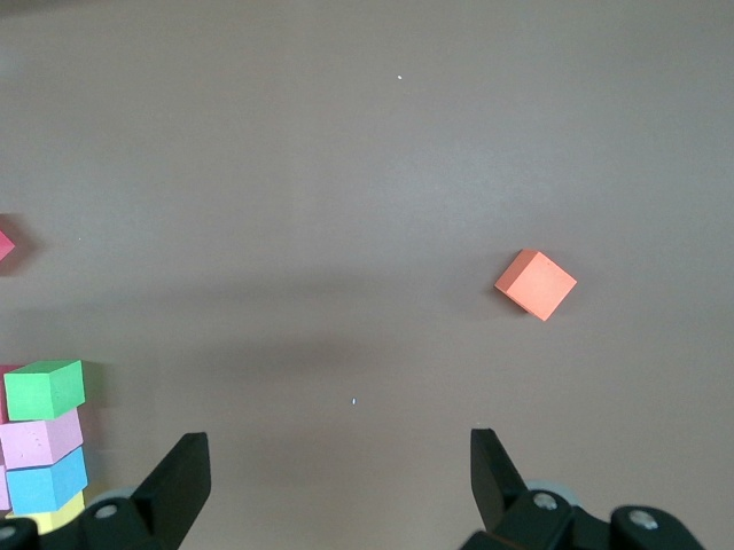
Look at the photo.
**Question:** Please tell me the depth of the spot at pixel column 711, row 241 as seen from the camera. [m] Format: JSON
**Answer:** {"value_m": 0.568}

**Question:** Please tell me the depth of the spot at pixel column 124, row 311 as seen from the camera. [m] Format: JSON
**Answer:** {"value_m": 0.605}

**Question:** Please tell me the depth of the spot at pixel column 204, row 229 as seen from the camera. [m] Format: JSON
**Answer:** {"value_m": 0.589}

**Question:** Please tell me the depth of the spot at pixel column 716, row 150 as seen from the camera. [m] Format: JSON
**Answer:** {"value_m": 0.556}

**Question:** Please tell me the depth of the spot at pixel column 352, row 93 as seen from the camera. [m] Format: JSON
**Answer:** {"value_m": 0.564}

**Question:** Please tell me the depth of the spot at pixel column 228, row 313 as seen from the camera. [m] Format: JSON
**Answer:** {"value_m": 0.600}

